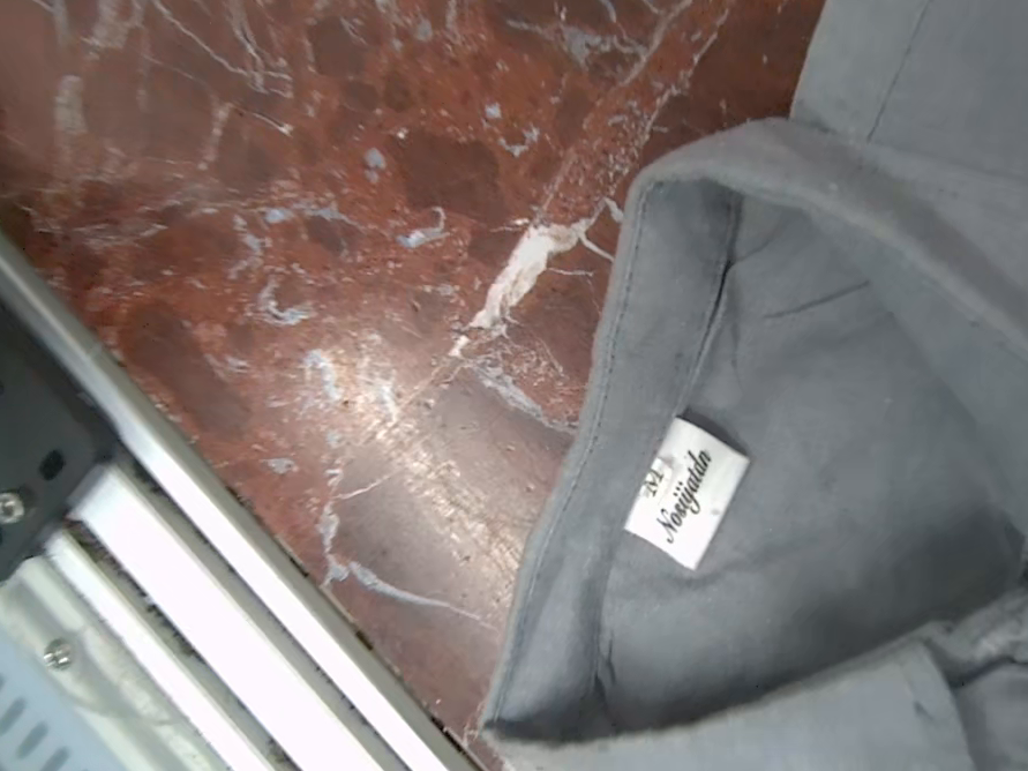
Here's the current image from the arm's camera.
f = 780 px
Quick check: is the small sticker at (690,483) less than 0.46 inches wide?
No
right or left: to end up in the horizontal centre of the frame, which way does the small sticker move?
Left
